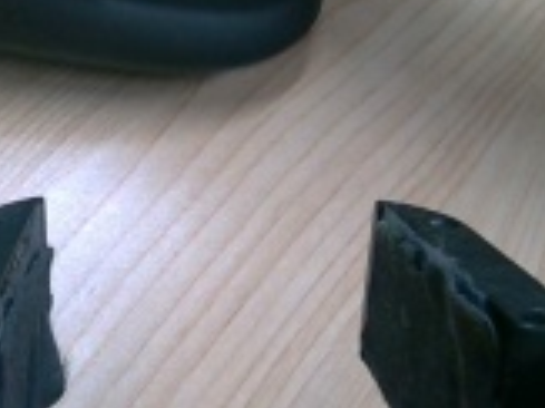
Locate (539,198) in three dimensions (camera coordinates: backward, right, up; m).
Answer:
(-0.252, 0.084, 0.001)

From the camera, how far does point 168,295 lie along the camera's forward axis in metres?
0.176

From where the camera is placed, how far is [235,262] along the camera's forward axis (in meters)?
0.189

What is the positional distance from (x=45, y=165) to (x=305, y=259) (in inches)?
2.89

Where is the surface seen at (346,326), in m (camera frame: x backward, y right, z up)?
(-0.194, 0.018, -0.032)

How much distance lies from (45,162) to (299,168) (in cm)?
7.4

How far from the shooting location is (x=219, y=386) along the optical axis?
16.9 cm

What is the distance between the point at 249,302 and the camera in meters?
0.185

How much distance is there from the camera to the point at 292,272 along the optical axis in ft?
0.641

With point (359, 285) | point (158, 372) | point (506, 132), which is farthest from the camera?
point (506, 132)

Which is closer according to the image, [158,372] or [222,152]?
[158,372]

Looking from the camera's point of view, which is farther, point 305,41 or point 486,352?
point 305,41

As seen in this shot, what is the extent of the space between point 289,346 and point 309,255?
28 millimetres

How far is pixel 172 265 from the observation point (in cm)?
18.0

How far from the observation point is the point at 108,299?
168mm

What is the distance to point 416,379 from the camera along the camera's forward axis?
0.096m

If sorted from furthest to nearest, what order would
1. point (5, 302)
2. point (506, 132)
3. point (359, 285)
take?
point (506, 132) → point (359, 285) → point (5, 302)

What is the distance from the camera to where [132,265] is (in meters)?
0.175

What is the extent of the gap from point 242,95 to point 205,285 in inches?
2.60

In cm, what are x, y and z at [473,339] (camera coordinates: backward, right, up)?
(-8.2, 2.1, -1.5)

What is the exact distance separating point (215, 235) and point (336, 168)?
49 millimetres

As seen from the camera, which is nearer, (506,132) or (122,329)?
(122,329)

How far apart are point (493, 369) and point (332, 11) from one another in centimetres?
19.8
